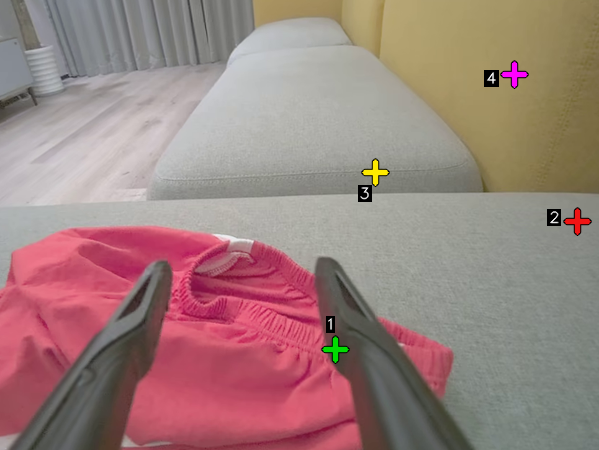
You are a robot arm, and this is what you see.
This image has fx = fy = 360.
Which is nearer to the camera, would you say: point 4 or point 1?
Point 1.
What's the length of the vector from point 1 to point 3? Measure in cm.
Roughly 51.3 centimetres.
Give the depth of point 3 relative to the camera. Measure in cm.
Roughly 57.7 centimetres.
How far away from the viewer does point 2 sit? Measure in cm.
Roughly 38.3 centimetres.
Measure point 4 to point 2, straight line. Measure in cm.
Roughly 28.6 centimetres.
